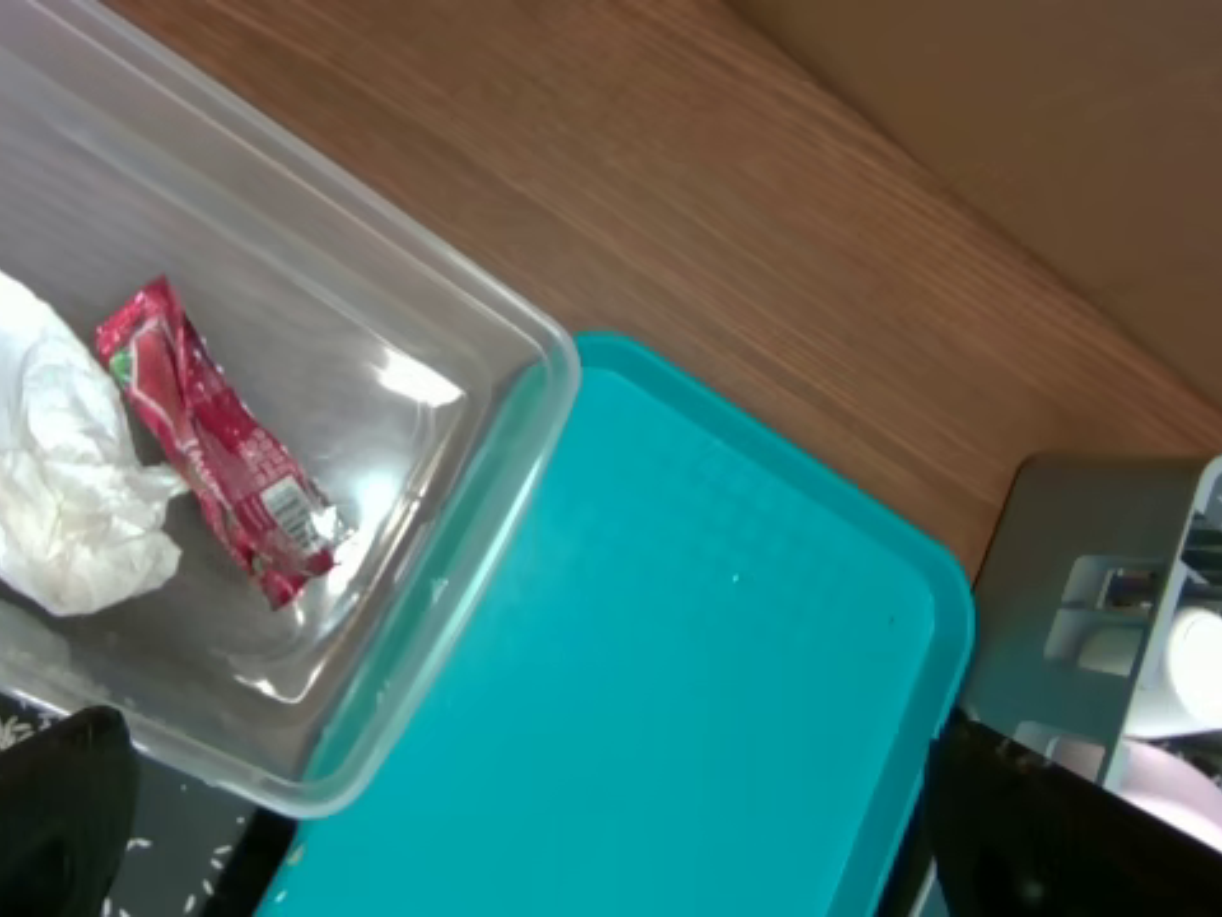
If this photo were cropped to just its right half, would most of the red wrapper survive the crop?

no

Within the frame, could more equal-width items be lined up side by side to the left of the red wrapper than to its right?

no

